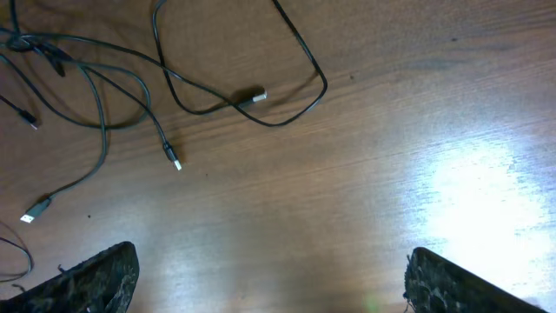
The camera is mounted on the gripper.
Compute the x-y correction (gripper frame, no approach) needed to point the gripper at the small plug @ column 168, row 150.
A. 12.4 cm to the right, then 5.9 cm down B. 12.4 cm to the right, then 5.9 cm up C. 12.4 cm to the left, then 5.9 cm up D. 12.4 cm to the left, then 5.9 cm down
D. 12.4 cm to the left, then 5.9 cm down
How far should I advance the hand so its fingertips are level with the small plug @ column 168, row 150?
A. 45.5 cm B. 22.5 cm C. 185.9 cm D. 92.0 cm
B. 22.5 cm
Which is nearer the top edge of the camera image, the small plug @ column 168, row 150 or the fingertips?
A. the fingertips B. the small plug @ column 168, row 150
B. the small plug @ column 168, row 150
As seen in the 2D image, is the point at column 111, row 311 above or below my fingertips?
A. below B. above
A. below
